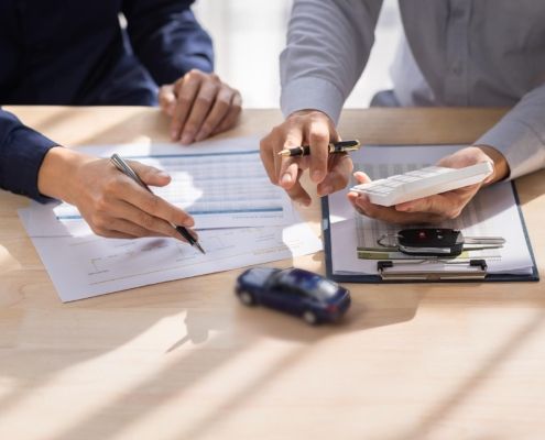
Q: Tell me how long the clipboard clip @ 431,275 is, end to end.
A: About 11 cm.
Q: How wide do my fingers need to spread to hold the metal key @ 440,242?
A: About 3 cm.
Q: Work out how long the white calculator @ 422,183 is.
A: About 15 cm.
Q: How long does the black ballpoint pen @ 139,180 measure from end to end?
A: About 15 cm.
